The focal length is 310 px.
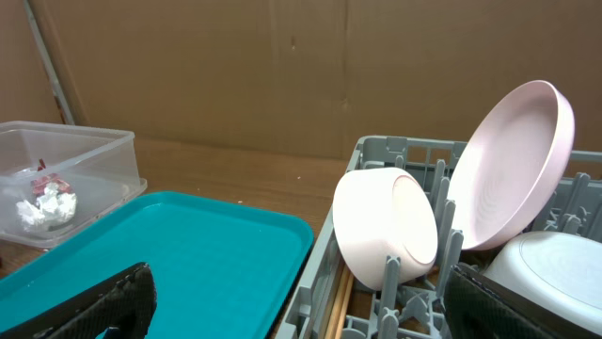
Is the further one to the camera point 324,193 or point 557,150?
point 324,193

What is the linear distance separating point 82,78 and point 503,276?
1008 millimetres

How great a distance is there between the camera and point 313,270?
212mm

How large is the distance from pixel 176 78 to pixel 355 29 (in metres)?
0.420

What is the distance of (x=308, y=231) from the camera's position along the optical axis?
0.399m

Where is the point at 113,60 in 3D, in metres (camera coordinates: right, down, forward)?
(-0.460, -0.268, 0.753)

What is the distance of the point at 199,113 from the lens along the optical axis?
0.722m

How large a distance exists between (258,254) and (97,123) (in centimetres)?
76.7

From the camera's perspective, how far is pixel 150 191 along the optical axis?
53.7cm

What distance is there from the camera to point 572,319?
0.188 meters

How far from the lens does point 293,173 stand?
1.936ft

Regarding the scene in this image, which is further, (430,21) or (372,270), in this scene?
(430,21)

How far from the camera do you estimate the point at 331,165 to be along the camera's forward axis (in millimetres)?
617

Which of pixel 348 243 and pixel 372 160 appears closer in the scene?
pixel 348 243

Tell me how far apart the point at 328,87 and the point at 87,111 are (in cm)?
72.7

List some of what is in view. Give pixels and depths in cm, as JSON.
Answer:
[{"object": "brown cardboard wall", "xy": [283, 66], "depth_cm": 59.9}]

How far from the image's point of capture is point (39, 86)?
893mm

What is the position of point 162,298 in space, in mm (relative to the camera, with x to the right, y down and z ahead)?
(-143, 137, 318)
